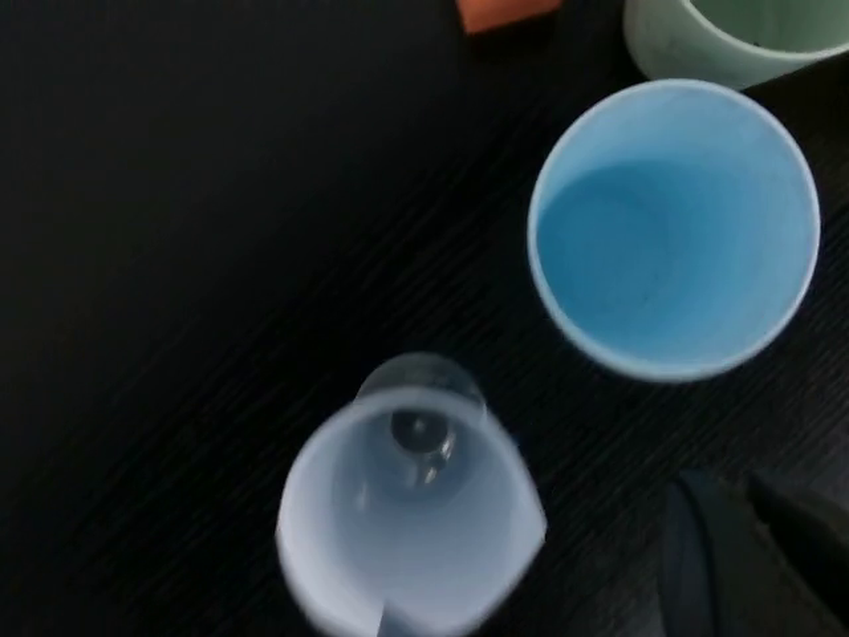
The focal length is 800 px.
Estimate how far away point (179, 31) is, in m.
0.316
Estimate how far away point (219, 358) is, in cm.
31.1
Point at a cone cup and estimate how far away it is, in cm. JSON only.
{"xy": [405, 532], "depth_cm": 23.5}
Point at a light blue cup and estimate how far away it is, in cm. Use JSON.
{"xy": [675, 226], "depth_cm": 29.8}
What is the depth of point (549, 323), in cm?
30.7
